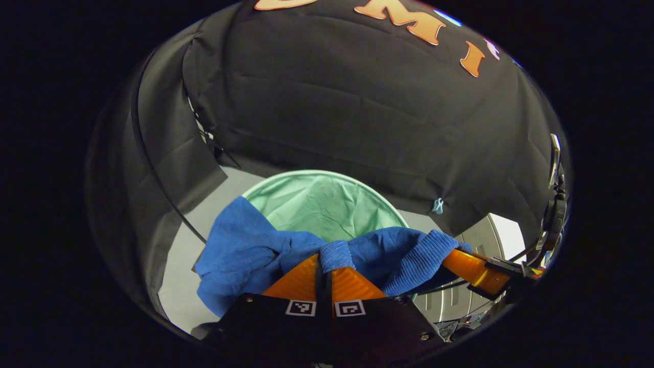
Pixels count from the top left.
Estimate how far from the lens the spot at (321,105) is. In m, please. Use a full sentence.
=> The spot at (321,105) appears at a camera distance of 0.598 m.
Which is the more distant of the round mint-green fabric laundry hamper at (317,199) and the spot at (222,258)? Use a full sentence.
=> Seen from the camera, of the round mint-green fabric laundry hamper at (317,199) and the spot at (222,258) the further one is the round mint-green fabric laundry hamper at (317,199).
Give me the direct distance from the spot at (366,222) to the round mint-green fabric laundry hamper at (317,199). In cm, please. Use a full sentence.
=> The Euclidean distance from the spot at (366,222) to the round mint-green fabric laundry hamper at (317,199) measures 14.5 cm.
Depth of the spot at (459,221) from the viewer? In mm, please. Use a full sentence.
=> The spot at (459,221) lies at roughly 766 mm from the camera.
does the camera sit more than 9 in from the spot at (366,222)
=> yes
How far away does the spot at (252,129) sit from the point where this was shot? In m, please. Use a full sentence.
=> Measured from the camera, the spot at (252,129) is 0.677 m away.
